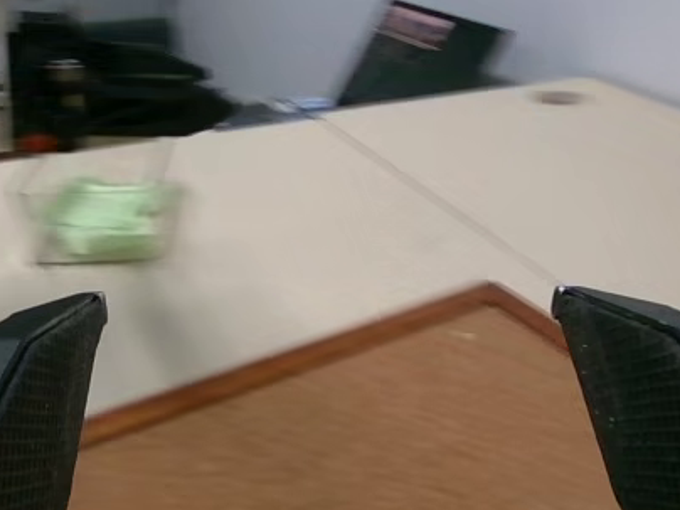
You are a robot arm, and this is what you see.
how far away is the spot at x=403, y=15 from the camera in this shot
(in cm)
118.7
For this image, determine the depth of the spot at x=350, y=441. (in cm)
29.9
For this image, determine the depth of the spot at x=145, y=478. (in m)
0.272
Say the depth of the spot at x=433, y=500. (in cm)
27.2
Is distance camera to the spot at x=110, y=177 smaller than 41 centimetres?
No
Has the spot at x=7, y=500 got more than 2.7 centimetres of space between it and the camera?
Yes
